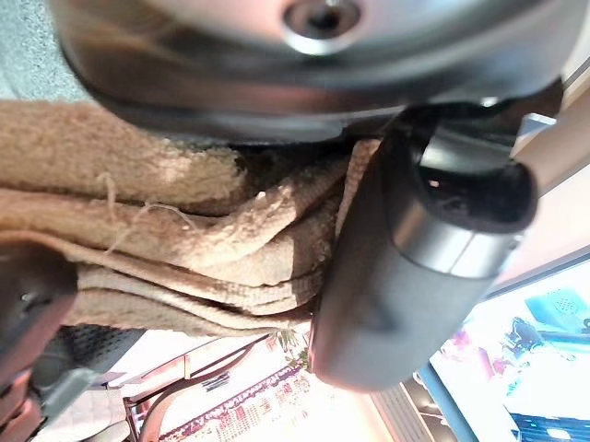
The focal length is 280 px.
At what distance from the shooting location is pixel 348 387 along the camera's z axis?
9.0 centimetres

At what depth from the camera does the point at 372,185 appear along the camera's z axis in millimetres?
64

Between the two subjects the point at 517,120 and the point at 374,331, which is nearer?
the point at 517,120

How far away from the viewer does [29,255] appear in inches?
2.95

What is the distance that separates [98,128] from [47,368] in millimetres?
152

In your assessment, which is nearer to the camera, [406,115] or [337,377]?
[406,115]

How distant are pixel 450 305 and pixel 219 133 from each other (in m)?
0.067

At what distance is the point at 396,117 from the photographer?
60 mm

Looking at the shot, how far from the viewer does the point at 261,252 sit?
0.246 ft

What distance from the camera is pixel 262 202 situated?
0.072 meters

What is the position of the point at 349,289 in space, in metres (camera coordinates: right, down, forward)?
(0.011, 0.015, 0.074)

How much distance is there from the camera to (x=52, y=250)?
0.078 m

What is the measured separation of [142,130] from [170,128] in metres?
0.012

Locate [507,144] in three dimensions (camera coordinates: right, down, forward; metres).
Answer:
(0.039, -0.017, 0.055)

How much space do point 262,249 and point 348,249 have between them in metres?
0.023

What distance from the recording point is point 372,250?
2.60 inches

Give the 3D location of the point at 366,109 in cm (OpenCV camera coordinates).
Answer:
(1.2, -2.5, 5.8)

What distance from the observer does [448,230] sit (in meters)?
0.054

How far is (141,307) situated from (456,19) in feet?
0.315

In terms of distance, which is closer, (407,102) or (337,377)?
(407,102)
